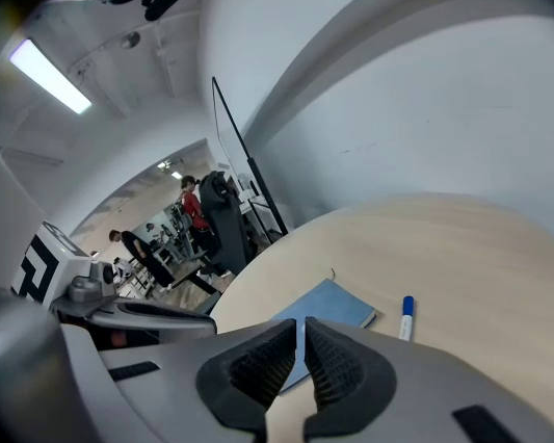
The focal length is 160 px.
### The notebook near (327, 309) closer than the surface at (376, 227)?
Yep.

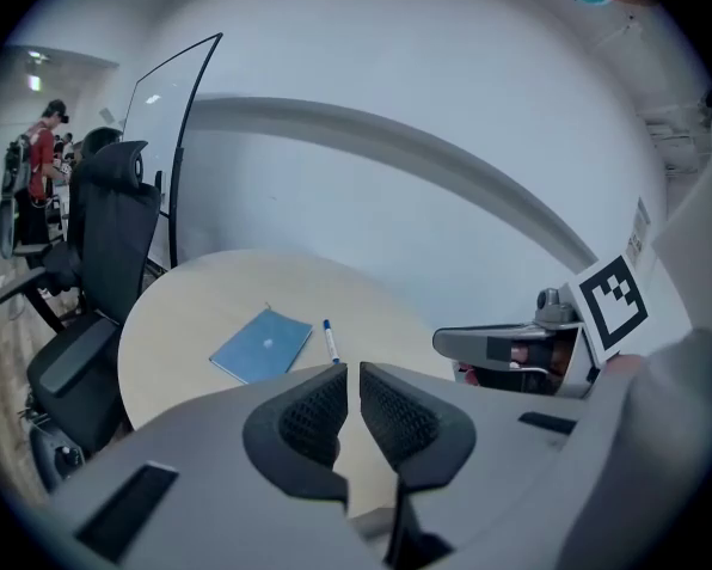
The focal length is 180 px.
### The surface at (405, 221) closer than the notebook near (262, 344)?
Nope.

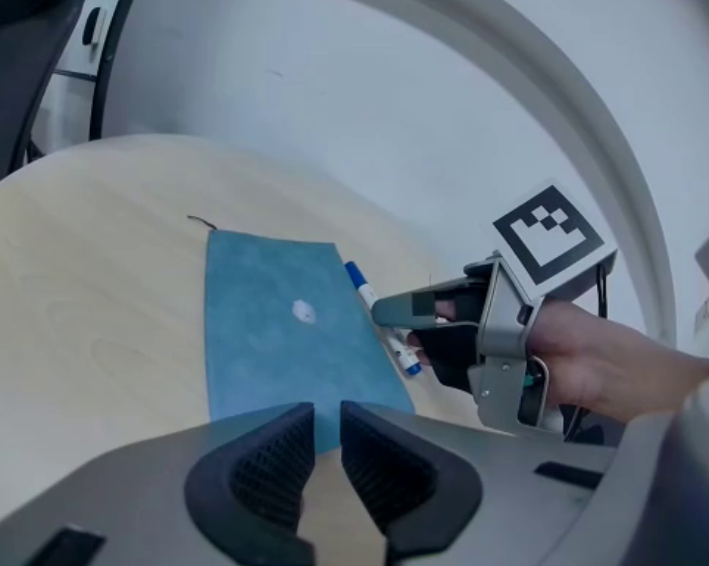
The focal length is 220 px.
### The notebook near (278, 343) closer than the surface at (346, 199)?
Yep.

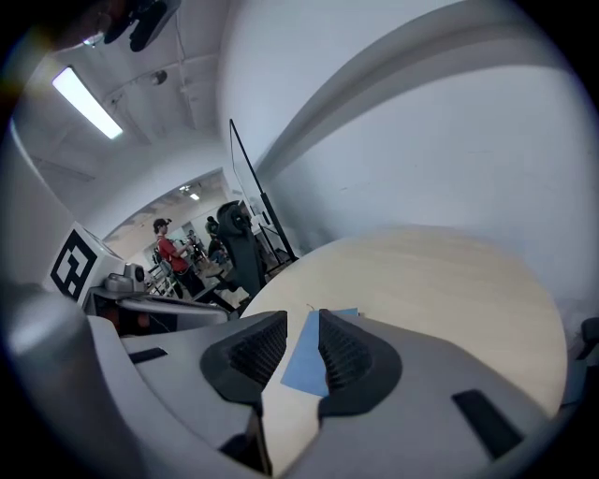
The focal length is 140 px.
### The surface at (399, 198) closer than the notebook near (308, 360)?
Nope.

